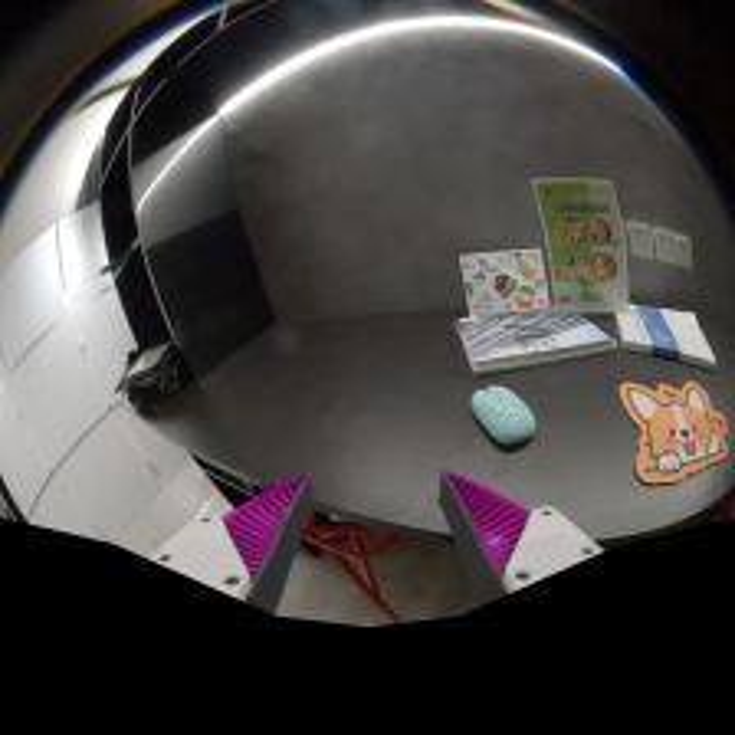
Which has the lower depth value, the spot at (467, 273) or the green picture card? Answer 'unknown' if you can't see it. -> green picture card
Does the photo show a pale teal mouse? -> Yes
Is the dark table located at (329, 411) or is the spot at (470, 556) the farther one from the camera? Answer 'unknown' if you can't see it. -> dark table located at (329, 411)
